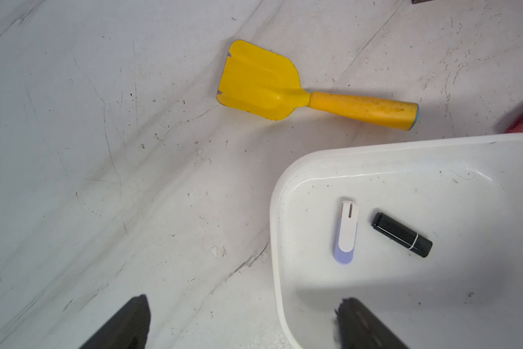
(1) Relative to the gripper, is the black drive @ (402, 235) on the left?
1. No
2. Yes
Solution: 1
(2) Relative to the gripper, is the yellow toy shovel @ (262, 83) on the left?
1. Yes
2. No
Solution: 2
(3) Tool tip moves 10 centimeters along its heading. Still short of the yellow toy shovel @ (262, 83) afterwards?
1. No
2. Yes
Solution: 2
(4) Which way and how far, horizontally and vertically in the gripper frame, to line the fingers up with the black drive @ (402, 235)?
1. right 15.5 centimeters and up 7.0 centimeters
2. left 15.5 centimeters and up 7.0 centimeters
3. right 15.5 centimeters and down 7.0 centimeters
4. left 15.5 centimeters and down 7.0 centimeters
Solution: 3
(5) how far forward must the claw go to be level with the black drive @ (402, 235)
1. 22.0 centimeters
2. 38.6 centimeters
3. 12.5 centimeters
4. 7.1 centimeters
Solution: 3
